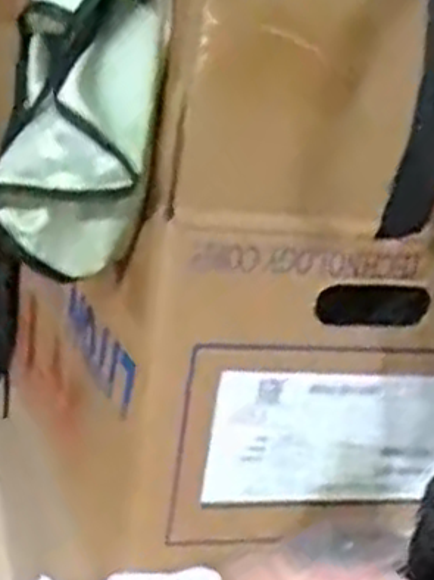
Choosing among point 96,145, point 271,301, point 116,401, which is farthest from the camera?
point 116,401

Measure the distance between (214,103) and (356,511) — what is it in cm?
31.2

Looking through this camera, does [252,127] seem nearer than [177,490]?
Yes

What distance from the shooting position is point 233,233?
24.68 inches

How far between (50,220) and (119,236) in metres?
0.049

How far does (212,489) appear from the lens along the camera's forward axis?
2.202 feet

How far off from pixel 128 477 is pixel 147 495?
2.2cm

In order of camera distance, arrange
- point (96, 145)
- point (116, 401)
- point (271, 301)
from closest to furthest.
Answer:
point (96, 145), point (271, 301), point (116, 401)

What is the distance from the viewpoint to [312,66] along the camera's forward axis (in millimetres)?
603

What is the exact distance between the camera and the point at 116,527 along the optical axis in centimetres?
70.9

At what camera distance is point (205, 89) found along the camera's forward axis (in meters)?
0.598

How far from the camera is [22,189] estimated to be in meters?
0.599

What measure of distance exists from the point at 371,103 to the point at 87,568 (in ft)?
1.276

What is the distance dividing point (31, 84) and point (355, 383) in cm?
29.8

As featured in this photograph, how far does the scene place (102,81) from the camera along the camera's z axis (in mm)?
600

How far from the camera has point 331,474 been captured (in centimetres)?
69.5

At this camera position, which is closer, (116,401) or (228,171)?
(228,171)

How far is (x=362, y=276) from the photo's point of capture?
66.0 cm

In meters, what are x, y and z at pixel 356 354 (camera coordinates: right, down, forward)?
(0.096, 0.045, 0.682)

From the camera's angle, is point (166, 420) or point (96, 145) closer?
point (96, 145)

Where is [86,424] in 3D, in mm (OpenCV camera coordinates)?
(-104, 106, 760)

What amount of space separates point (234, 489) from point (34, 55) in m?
0.320

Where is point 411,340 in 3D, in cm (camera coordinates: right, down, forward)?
(13.4, 3.6, 69.2)
